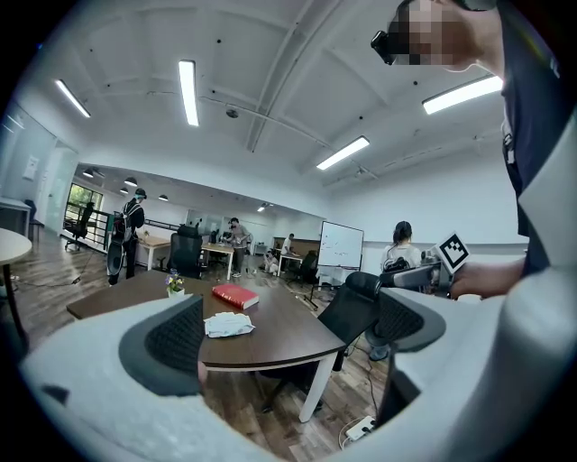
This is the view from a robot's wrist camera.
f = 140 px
does the spot at pixel (x=363, y=207) exceed 700 centimetres in distance from the camera
no
Depth reading at the spot at pixel (x=180, y=236)? In centimetres, please. No need to be exact. Digits only.
183
I need to know which of the spot at pixel (x=292, y=279) and the spot at pixel (x=341, y=144) is farther from the camera.
spot at pixel (x=292, y=279)
